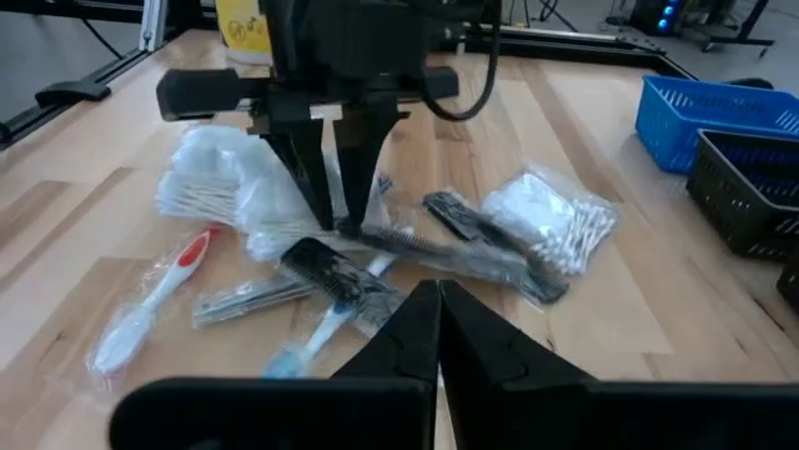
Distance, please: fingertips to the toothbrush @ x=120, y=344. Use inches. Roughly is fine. approx. 7 in
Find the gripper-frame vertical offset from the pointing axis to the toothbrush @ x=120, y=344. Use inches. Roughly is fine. down: 3 in
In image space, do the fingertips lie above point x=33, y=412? yes
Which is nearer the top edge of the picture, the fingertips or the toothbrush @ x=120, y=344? the fingertips
